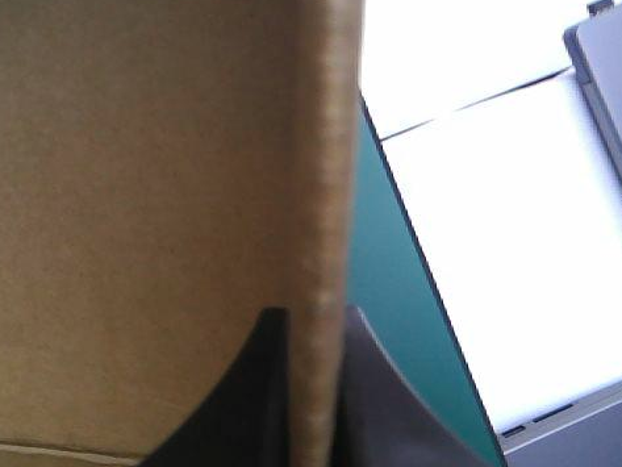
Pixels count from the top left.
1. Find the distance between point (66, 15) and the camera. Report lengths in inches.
Somewhere near 7 in.
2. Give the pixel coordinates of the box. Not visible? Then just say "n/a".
(83, 162)
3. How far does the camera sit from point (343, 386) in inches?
Roughly 4 in.
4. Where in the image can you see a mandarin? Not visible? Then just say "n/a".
n/a
